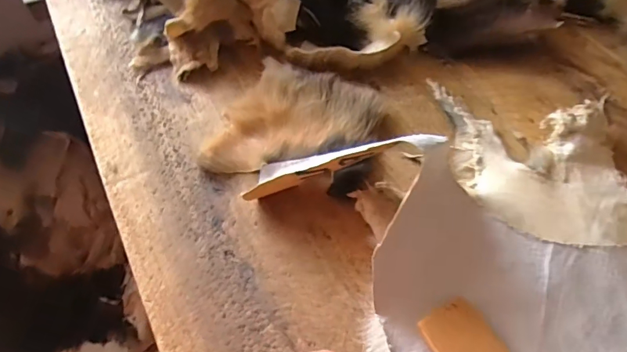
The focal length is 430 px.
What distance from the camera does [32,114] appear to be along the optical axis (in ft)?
3.48

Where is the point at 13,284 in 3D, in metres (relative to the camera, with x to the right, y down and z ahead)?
(-0.822, 0.298, 1.190)

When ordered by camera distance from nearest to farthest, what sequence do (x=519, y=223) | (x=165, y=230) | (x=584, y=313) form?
(x=584, y=313), (x=519, y=223), (x=165, y=230)

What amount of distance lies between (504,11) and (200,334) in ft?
1.49

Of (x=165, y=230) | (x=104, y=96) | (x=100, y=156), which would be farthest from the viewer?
(x=104, y=96)

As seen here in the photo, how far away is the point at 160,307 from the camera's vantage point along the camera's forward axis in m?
0.36

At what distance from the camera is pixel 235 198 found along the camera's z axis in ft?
1.35

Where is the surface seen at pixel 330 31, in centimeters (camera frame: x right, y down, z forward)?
(1.9, -16.8, 50.6)

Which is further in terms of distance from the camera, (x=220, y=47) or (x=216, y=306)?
(x=220, y=47)

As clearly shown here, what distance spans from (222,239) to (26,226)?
937 millimetres

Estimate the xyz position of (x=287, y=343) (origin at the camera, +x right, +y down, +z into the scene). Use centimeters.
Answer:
(-2.1, 13.2, 34.2)

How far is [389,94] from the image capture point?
468mm

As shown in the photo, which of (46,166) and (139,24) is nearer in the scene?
(139,24)

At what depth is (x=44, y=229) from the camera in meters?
1.11

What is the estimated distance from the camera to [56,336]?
4.013 ft

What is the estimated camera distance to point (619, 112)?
1.441ft

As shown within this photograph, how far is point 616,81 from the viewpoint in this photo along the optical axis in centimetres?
46.4

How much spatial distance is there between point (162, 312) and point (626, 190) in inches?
16.31

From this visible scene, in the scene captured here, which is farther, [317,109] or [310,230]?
[317,109]

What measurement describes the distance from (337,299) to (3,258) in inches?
42.87

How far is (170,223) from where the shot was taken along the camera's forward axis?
40.2 cm

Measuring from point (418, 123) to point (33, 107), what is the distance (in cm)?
101.0

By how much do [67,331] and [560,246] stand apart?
131.6 centimetres
